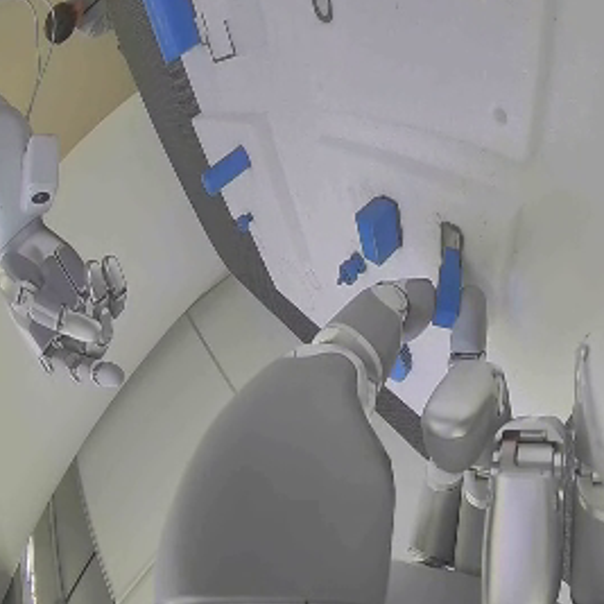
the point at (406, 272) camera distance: 15.9cm.
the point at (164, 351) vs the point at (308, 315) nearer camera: The point at (308, 315).
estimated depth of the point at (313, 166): 19.5cm.
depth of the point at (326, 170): 18.3cm.
